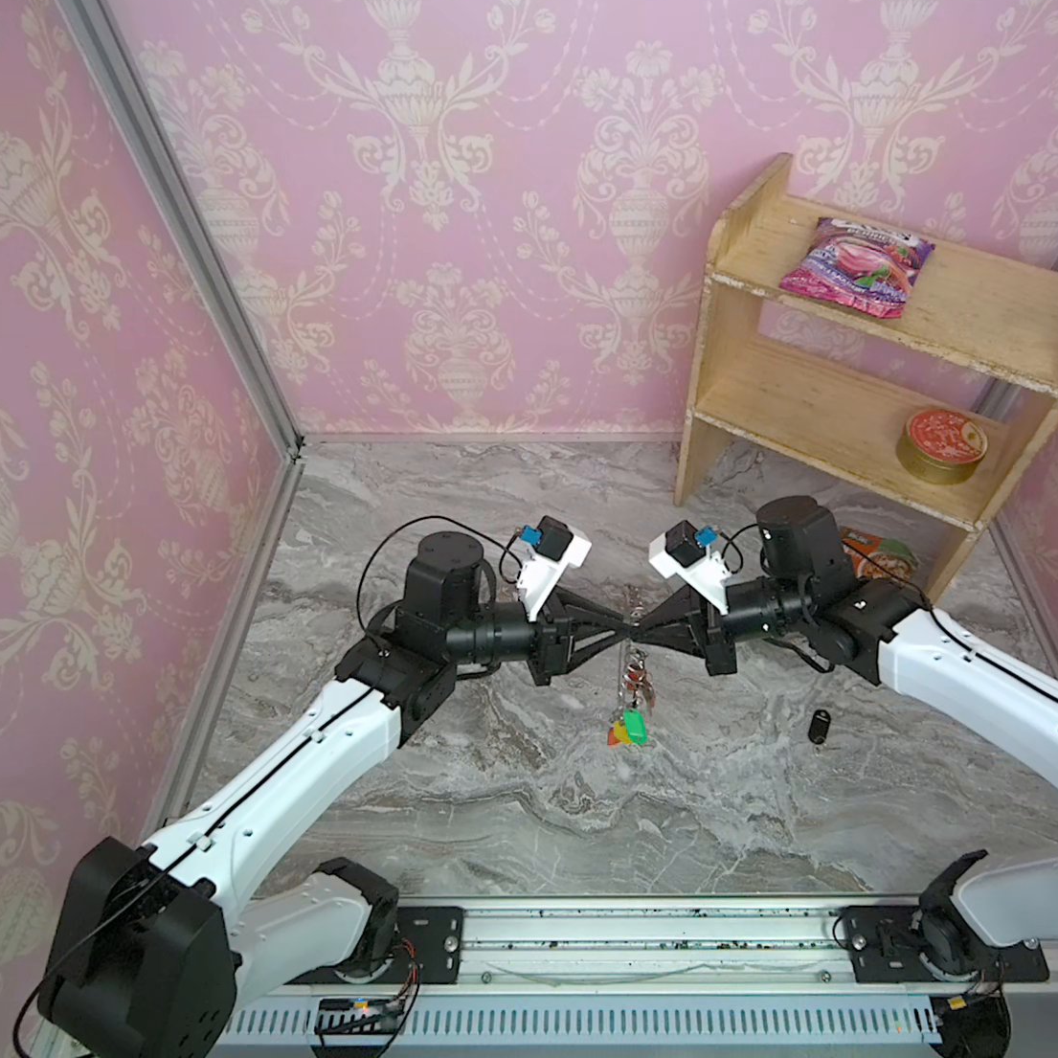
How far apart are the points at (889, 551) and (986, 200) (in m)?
0.50
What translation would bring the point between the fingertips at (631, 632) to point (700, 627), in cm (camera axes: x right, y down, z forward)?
6.5, -1.3, -4.4
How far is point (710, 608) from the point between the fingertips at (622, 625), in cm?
9.9
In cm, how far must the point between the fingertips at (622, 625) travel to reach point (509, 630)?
12.6
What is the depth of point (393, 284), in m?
1.05
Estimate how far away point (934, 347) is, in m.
0.73
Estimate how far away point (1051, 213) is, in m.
0.96
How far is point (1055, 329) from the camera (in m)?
0.74
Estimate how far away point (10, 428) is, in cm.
68.3
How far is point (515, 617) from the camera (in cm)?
66.5
